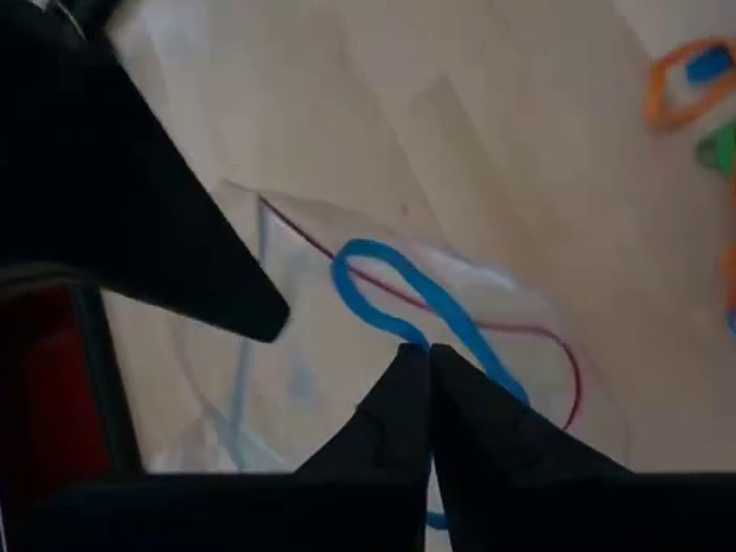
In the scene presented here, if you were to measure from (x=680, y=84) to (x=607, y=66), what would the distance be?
0.034 metres

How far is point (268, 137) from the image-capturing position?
37.3cm

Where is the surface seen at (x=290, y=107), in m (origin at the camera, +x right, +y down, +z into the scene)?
(-0.054, -0.118, 0.361)

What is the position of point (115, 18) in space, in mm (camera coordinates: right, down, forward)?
(-243, -249, 499)

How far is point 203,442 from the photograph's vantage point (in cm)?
40.2

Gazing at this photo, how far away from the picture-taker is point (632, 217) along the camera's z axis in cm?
23.0

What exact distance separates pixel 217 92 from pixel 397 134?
0.589ft

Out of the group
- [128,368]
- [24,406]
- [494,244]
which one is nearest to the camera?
[494,244]

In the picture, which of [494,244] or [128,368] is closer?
[494,244]

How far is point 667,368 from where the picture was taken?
220mm

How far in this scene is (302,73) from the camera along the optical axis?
0.355 m

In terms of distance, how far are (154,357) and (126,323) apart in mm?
54

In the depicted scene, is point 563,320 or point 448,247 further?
point 448,247

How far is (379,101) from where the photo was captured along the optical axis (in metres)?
0.316

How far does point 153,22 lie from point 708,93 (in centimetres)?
44.8

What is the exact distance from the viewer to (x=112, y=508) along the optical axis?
36mm

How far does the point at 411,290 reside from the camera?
0.978 ft
